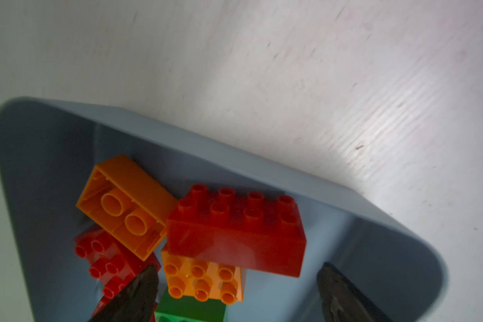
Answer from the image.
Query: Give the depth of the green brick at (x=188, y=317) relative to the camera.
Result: ~0.123 m
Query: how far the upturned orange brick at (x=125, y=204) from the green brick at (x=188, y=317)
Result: ~0.082 m
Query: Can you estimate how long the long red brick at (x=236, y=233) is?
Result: ~0.065 m
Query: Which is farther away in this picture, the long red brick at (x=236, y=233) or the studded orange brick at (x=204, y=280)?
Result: The studded orange brick
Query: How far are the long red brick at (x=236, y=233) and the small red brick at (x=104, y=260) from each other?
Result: ~0.099 m
